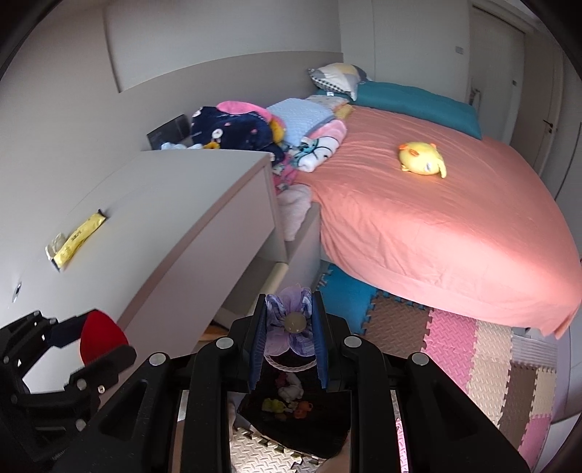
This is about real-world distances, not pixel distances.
<question>Find the distance between pixel (260, 101) and pixel (364, 372).</question>
<answer>1260 mm</answer>
<question>What's the as-the-crow-flies distance from pixel (185, 308) to pixel (403, 75)?</question>
<answer>2956 mm</answer>
<question>Estimate the distance between the camera and pixel (364, 372).</question>
<answer>62 mm</answer>
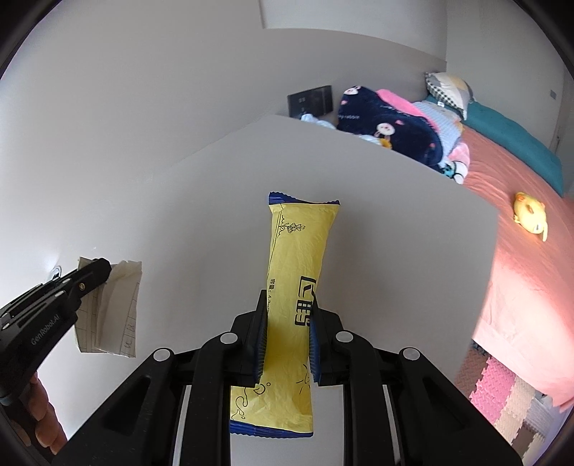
<question>Find the distance between pixel (418, 273) and pixel (153, 80).</question>
<answer>452 mm</answer>
<question>What's the as-the-crow-flies distance from pixel (348, 320) to pixel (366, 70)?</question>
<answer>823 mm</answer>
<question>Estimate the distance between the camera and pixel (348, 320).</question>
<answer>164 mm</answer>
